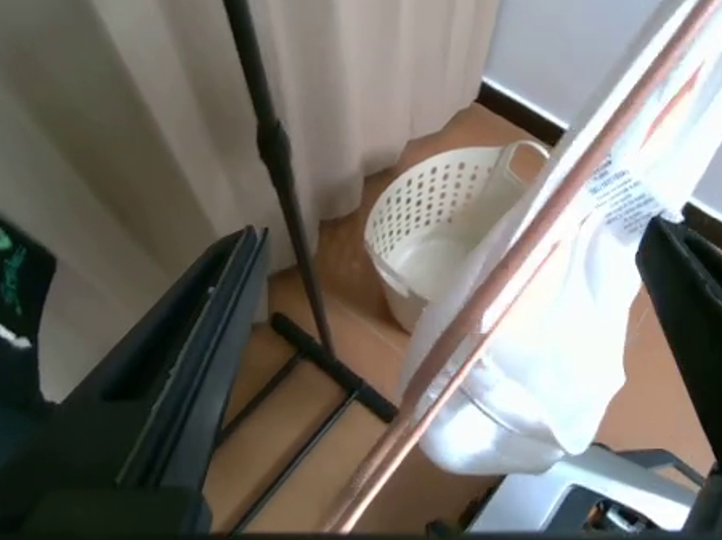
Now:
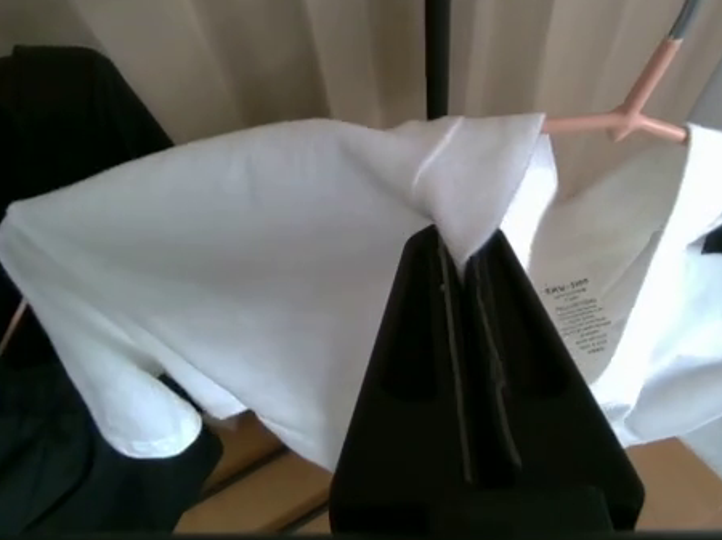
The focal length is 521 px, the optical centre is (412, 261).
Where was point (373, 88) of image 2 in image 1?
[167, 36]
